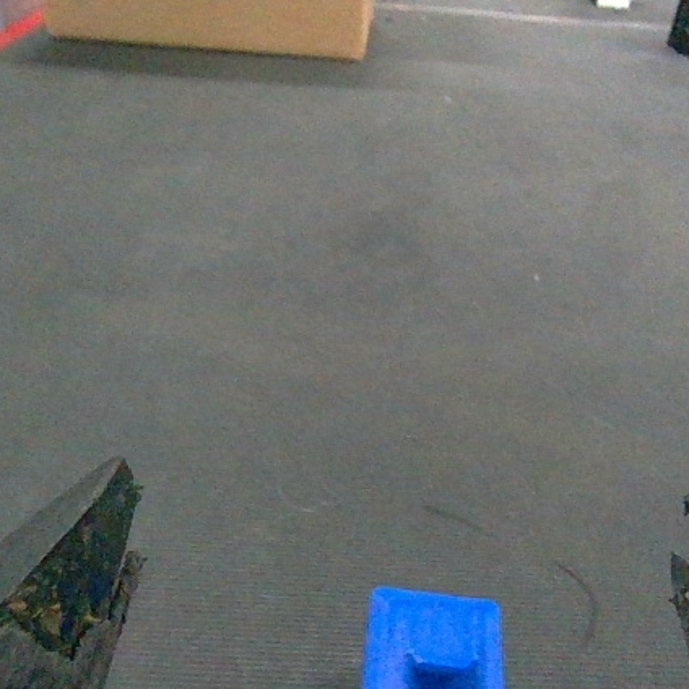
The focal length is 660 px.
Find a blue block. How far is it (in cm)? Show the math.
Position in the image: (434, 662)
Edge pixels: (364, 652), (501, 652)
Span in pixels = 501 − 364 = 137 px
Real span ≈ 4.4 cm
Distance = focal length × real span ÷ span in pixels = 660 × 4.4 ÷ 137 = 21.2 cm
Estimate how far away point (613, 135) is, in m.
0.79
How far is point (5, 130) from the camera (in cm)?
69.0
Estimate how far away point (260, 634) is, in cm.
28.4
